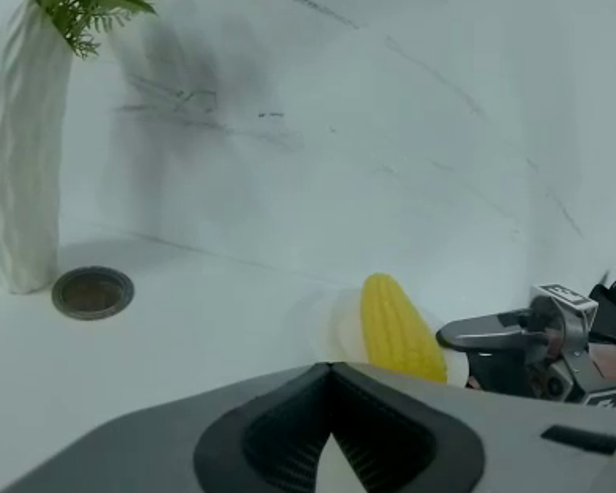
Range to the point at [534, 193]? [millimetres]
approximately 363 millimeters
between the point at [364, 277] and the point at [161, 240] which is further from camera
the point at [364, 277]
Depth to the point at [345, 291], please. [millimetres]
approximately 315 millimeters
So how far away from us is the point at [261, 212] in this picture? [millimetres]
approximately 278 millimeters
Tell me how far into the scene the point at [166, 188] sits, measured from the camera. [millimetres]
approximately 244 millimeters
